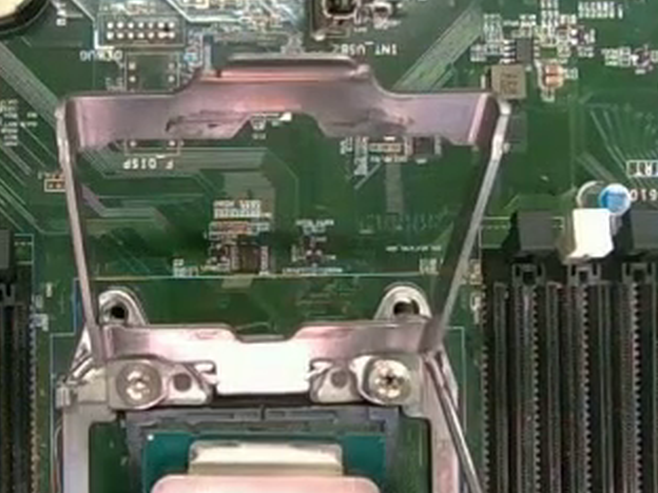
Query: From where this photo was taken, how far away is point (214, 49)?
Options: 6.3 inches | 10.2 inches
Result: 6.3 inches
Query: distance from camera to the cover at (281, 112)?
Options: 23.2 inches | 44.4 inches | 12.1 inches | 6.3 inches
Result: 6.3 inches
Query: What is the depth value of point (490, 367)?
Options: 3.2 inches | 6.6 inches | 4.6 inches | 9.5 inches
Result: 6.6 inches
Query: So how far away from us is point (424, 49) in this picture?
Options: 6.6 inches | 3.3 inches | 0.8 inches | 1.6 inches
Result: 6.6 inches
